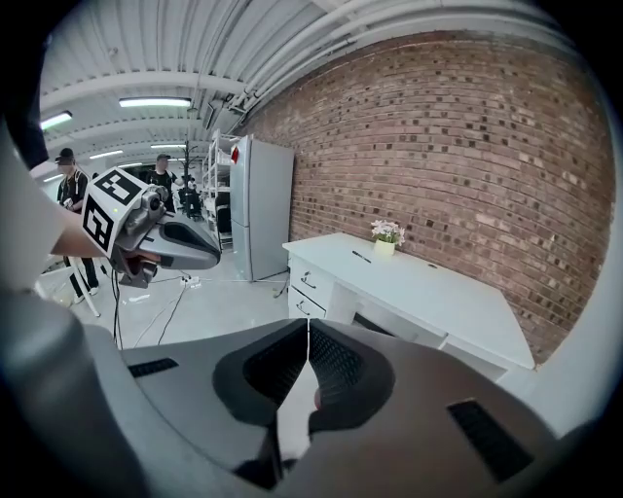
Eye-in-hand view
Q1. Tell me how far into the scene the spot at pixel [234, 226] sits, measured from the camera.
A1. Somewhere near 163.1 centimeters.

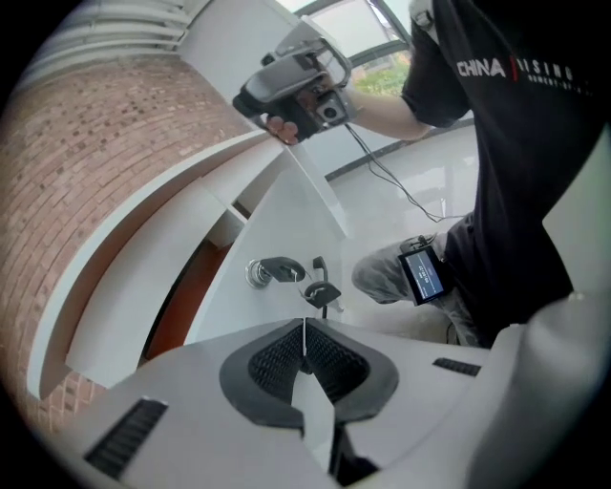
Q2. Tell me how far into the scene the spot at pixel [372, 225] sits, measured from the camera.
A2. Somewhere near 92.1 centimeters.

